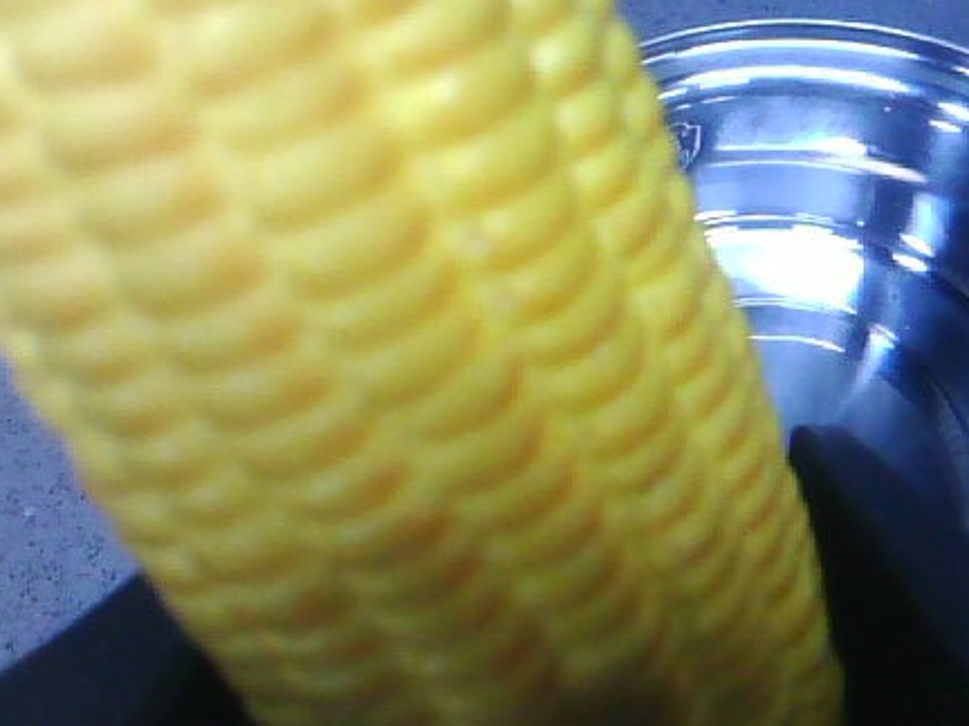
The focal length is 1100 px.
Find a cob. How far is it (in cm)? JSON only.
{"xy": [375, 299], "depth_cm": 6.5}
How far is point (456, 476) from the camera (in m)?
0.071
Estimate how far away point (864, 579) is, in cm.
8.9
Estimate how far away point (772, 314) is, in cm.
42.5
